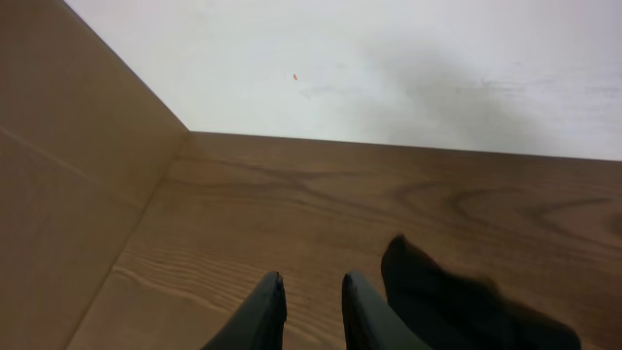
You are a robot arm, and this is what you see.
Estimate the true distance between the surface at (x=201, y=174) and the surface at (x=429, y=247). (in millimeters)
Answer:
~485 millimeters
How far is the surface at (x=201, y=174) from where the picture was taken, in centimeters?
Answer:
~69.2 centimeters
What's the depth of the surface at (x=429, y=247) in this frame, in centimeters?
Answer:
~47.8 centimeters
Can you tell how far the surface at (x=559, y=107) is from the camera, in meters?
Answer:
~0.416 meters
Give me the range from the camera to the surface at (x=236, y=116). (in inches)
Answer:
~26.1 inches
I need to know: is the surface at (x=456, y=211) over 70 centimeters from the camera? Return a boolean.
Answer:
false
